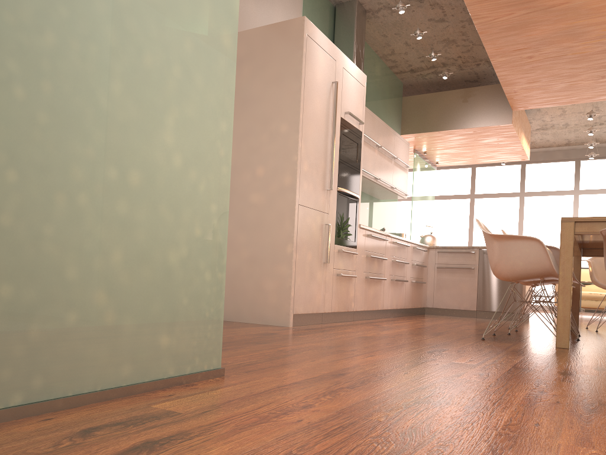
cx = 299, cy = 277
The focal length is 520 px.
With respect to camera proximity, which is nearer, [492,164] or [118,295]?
[118,295]

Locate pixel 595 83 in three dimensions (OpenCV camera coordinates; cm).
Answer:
(342, -224, 602)

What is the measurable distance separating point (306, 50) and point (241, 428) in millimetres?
3389

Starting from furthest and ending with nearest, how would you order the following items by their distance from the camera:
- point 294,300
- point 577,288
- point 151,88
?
1. point 577,288
2. point 294,300
3. point 151,88

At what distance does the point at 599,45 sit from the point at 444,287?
10.1 feet

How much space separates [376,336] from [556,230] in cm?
883

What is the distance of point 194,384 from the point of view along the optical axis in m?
1.58

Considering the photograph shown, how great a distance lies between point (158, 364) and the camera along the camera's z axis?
1.48m

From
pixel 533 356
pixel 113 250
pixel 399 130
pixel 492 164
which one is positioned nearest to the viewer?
pixel 113 250

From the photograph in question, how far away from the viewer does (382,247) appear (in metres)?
5.36

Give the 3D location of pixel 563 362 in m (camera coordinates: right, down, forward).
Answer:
(1.29, 0.41, 2.55)

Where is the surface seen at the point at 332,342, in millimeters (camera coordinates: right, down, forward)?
(186, 359, 2939)

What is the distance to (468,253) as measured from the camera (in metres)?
6.55

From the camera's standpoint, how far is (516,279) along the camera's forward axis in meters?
3.58

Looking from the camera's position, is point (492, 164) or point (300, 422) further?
point (492, 164)

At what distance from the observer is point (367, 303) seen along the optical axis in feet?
16.7

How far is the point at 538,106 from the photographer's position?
6.86m

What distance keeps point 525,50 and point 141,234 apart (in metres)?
5.23

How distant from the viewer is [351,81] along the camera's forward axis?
456cm

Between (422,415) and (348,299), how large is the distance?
3355 mm

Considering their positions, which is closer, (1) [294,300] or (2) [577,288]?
(1) [294,300]

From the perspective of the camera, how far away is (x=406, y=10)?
5779 millimetres

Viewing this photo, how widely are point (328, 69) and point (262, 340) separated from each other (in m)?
2.47
